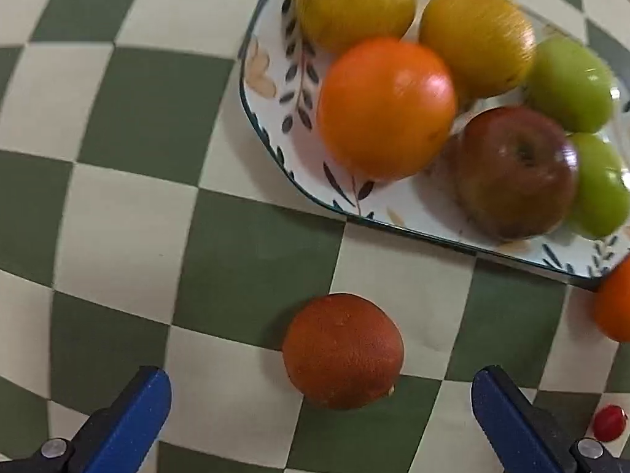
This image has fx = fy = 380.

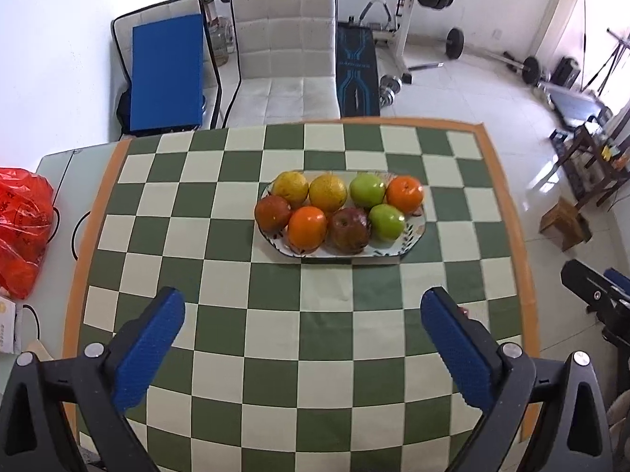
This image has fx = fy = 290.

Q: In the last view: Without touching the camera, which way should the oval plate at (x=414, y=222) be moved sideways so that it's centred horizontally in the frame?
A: Left
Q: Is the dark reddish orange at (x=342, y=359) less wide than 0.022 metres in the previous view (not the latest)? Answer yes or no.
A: No
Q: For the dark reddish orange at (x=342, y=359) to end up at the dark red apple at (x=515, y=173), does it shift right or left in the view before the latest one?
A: Right
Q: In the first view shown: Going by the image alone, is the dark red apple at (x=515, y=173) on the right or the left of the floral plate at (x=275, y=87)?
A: Right
